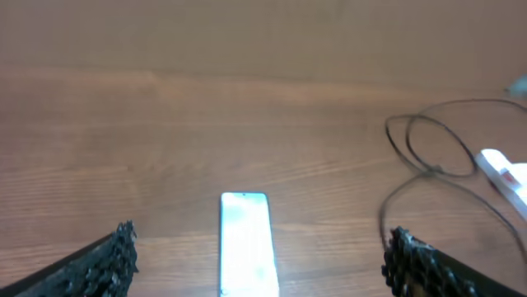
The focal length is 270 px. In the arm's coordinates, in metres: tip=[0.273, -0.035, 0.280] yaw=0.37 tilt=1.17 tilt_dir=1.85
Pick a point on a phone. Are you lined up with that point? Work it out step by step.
Phone: pixel (248, 266)
Where the gripper would land if it went straight down: below the picture
Offset right in the picture: about 0.039 m
Offset up in the picture: about 0.076 m
Picture right, in the arm's axes = (cos(yaw), sin(yaw)) = (cos(0.37), sin(0.37)) = (0.932, 0.362)
Picture up, in the arm's axes = (-sin(yaw), cos(yaw)) = (-0.362, 0.932)
Move = offset right * picture right + offset up * picture up = 0.039 * (0.932, 0.362) + 0.076 * (-0.362, 0.932) = (0.009, 0.085) m
Goal = tip + move = (0.273, -0.035) + (0.009, 0.085) = (0.282, 0.050) m
Distance to move = sqrt(0.009^2 + 0.085^2) = 0.085 m
Lined up (within 0.02 m)? 0.085 >= 0.02, so no
